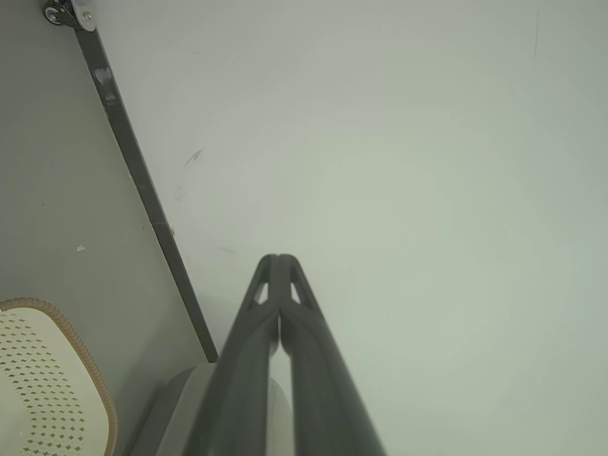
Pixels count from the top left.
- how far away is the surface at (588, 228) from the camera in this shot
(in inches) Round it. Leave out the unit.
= 27
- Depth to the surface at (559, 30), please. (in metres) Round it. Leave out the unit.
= 0.52
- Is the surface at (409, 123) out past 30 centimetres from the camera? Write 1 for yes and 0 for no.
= 1
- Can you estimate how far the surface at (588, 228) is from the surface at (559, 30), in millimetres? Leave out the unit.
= 415
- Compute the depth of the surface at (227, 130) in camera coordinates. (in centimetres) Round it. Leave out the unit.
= 70
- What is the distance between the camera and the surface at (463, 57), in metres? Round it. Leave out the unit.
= 0.57
